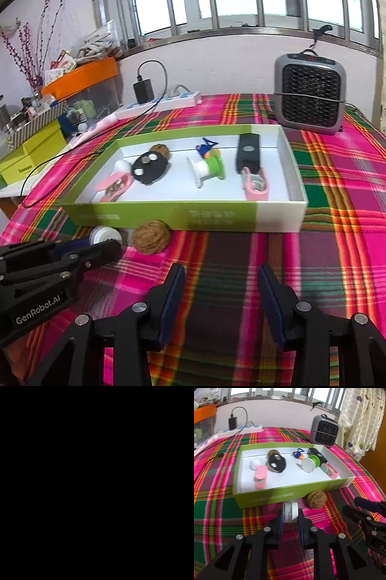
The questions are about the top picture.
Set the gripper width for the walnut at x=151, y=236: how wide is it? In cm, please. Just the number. 2.9
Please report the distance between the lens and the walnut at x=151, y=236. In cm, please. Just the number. 14.4
